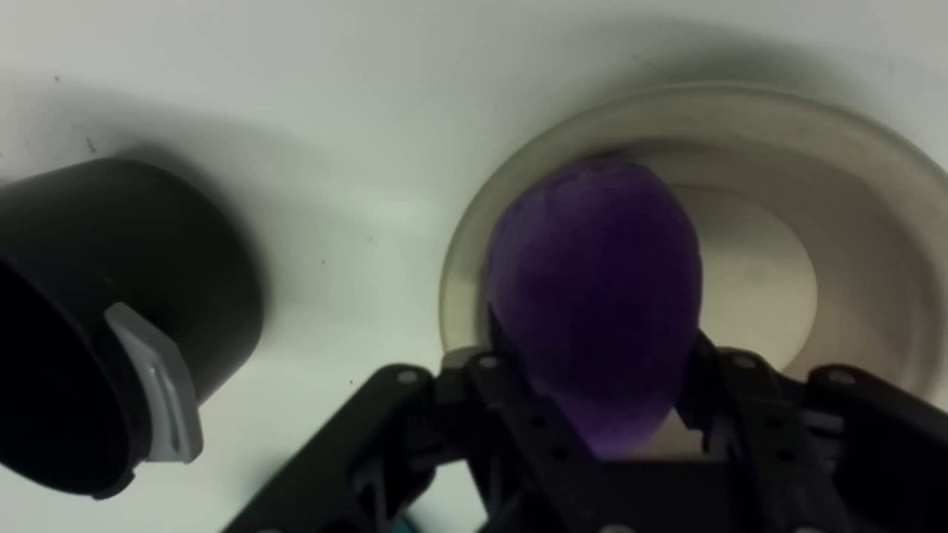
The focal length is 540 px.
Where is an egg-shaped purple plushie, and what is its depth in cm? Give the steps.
Pixel: (596, 289)
Edges: (520, 359), (697, 239)
Size in the image = √((697 − 520)² + (359 − 239)²) = 214 px
Actual size ≈ 5.3 cm
Depth = focal length × actual size ÷ size in the image = 540 × 5.3 ÷ 214 = 13.4 cm
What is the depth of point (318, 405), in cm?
27.8
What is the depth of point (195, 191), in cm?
22.7
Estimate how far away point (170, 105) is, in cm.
21.4
